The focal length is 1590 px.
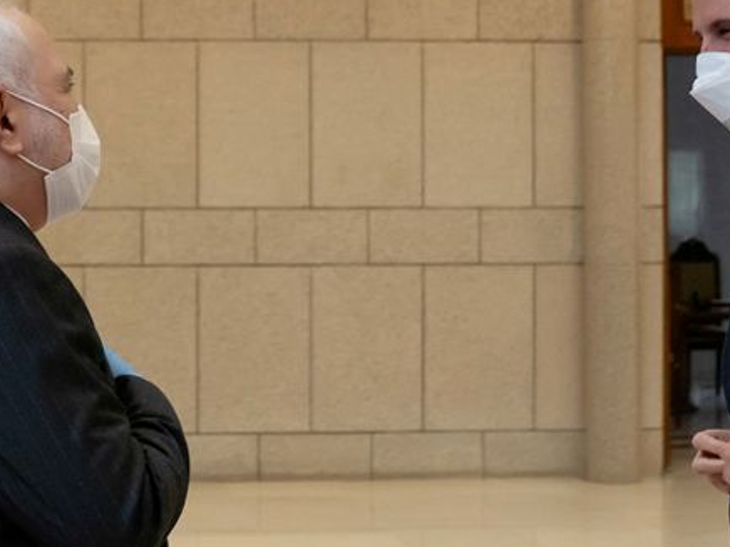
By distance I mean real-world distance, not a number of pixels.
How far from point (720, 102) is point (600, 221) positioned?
6775 mm

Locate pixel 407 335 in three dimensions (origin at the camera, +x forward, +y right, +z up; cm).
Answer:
(929, 25, -36)

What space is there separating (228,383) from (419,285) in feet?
4.07

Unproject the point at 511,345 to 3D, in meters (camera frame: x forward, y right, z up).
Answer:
(9.33, 0.86, -0.42)

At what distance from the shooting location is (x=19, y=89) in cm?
202

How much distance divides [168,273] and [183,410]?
80 centimetres

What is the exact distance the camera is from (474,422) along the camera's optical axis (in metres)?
9.31

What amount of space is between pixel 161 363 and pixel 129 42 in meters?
1.86

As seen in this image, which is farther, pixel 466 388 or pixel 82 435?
pixel 466 388

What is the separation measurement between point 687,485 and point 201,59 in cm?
370

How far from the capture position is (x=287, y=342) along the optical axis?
365 inches

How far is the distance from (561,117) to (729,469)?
7361mm

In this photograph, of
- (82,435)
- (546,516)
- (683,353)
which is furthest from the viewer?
(683,353)

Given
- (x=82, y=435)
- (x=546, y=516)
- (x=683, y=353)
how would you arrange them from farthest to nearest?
(x=683, y=353), (x=546, y=516), (x=82, y=435)

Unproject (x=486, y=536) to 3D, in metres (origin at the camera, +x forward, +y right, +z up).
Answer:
(7.55, 0.57, -1.24)

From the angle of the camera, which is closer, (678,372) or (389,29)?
(389,29)

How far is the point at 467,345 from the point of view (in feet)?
30.5

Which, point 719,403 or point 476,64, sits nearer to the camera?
point 476,64

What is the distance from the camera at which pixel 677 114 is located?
13.5 m

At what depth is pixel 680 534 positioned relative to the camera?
7.52 meters

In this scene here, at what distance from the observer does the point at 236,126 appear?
30.4 ft

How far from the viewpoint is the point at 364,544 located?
739 cm

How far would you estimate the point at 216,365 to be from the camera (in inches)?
365
